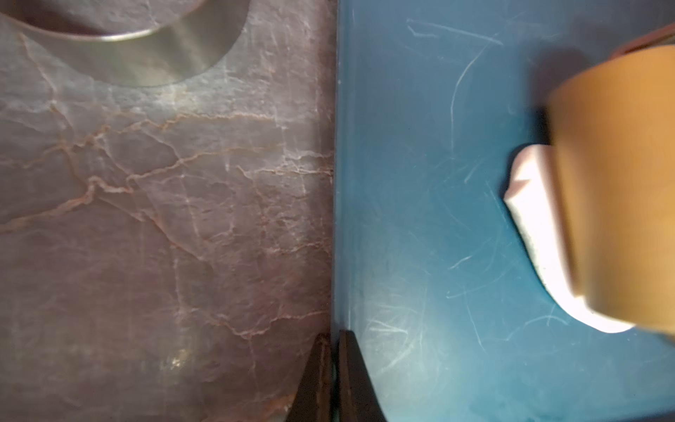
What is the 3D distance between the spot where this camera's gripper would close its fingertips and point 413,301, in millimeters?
37

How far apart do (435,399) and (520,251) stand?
0.074m

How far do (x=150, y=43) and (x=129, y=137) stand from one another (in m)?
0.034

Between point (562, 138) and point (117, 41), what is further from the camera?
point (562, 138)

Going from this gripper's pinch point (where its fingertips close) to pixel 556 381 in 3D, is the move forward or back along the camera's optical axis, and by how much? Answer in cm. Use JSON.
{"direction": "forward", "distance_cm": 1.8}

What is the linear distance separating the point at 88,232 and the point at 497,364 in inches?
6.89

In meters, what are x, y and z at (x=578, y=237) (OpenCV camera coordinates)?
(0.107, 0.012, 0.104)

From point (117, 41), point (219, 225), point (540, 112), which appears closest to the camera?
point (117, 41)

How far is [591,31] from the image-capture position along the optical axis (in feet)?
0.402

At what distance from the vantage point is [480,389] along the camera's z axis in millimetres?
107

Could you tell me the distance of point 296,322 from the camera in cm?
9.7

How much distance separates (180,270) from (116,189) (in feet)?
0.118

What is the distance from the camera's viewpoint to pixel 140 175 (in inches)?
3.48

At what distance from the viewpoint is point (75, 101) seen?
8.5cm

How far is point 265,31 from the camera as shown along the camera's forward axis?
9.8 cm

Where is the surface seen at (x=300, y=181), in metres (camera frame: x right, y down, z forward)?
(-0.014, -0.011, 0.099)

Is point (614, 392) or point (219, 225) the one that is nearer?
point (219, 225)

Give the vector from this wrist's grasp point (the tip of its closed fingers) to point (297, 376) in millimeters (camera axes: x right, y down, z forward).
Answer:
(-16, 14, 2)

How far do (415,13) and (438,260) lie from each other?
10.3 cm

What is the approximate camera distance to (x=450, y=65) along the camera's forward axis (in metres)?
0.107

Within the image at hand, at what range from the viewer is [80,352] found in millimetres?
83

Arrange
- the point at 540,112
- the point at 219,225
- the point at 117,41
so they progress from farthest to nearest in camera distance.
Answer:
the point at 540,112 → the point at 219,225 → the point at 117,41

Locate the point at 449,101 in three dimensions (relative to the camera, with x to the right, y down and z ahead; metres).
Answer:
(0.052, -0.045, 0.107)

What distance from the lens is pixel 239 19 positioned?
0.305 feet

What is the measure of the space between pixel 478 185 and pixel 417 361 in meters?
0.078

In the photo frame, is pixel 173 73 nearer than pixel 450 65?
Yes

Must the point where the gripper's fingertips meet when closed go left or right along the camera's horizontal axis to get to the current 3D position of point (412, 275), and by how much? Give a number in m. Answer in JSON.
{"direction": "right", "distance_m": 0.033}
